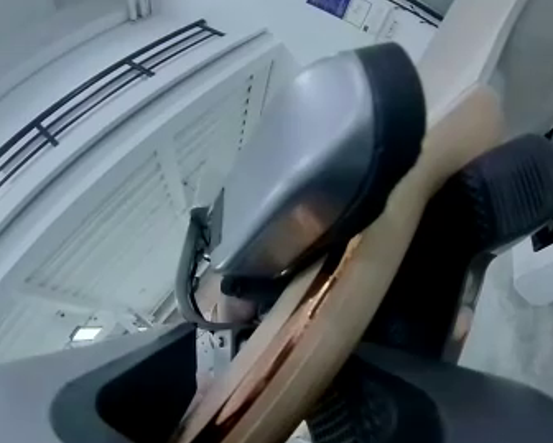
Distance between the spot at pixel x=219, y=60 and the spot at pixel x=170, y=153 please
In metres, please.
1.11

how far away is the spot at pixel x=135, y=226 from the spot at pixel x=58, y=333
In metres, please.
1.75

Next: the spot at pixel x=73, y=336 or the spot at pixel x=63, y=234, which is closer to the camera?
spot at pixel x=63, y=234

